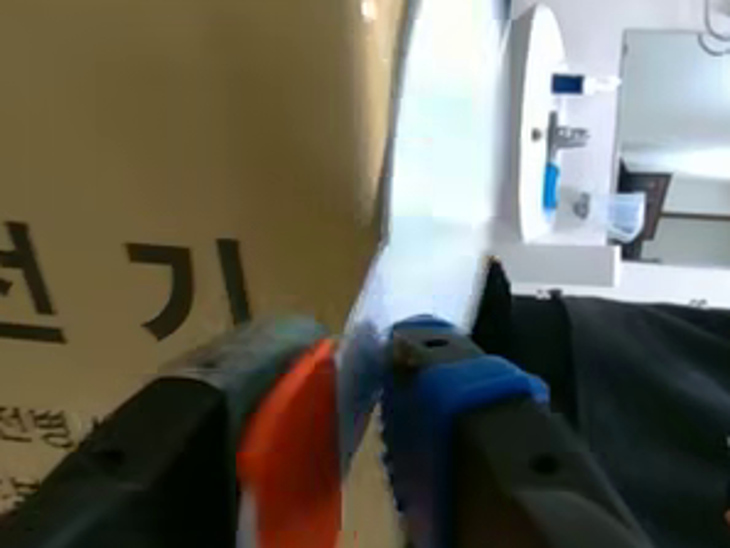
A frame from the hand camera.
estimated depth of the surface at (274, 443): 0.09 meters
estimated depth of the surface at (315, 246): 0.11 meters
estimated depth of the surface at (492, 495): 0.08 meters
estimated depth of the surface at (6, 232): 0.12 meters
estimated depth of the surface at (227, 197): 0.11 meters
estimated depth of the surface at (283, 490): 0.09 meters
